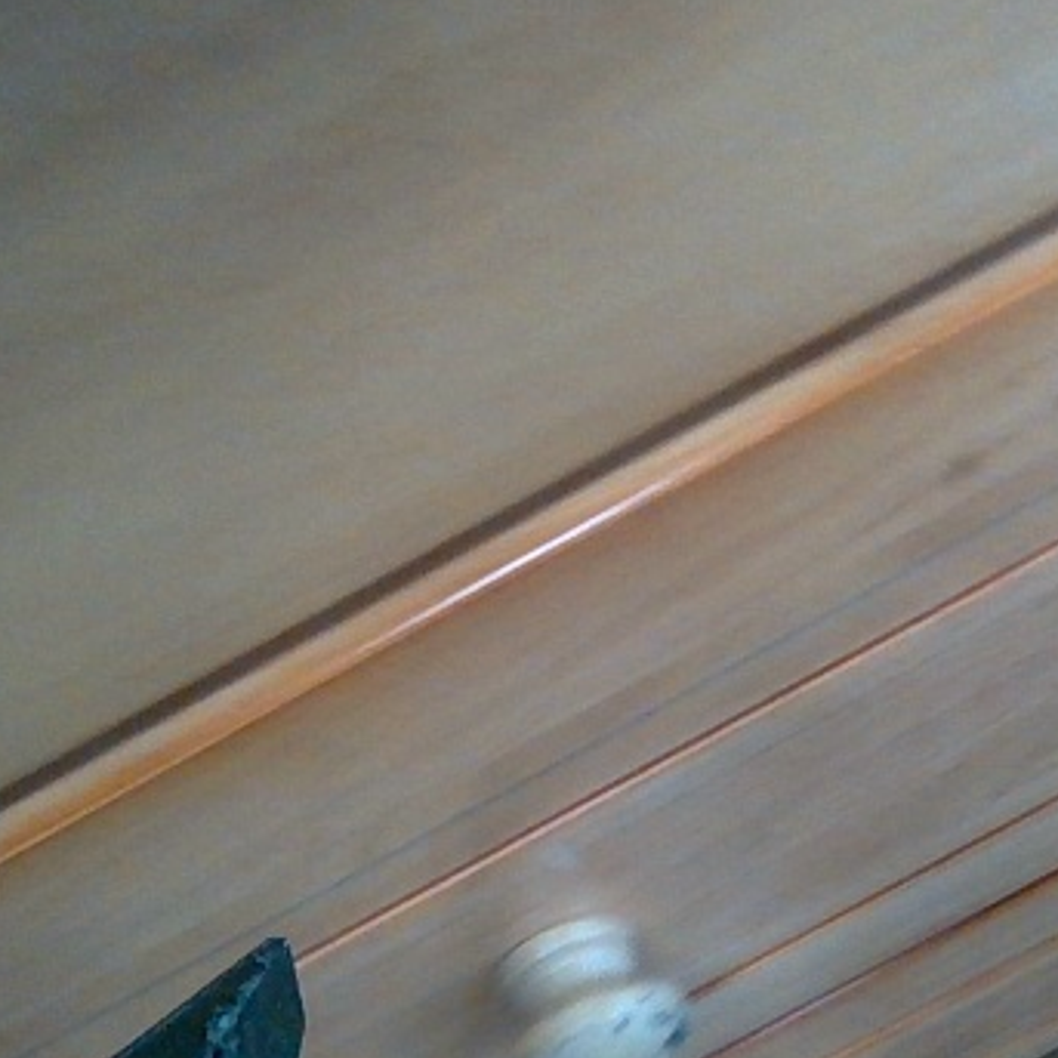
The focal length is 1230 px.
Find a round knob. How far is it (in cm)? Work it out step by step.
Position in the image: (603, 1034)
Edges: (532, 1024), (684, 998)
Size in pixels = √((684 − 532)² + (1024 − 998)²) = 154 px
True size ≈ 2.0 cm
Distance = focal length × true size ÷ size in pixels = 1230 × 2.0 ÷ 154 = 16.0 cm
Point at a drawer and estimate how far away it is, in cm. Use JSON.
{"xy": [994, 988], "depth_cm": 26.2}
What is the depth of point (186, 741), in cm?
9.9
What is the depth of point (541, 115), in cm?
7.0
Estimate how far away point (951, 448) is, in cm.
10.9
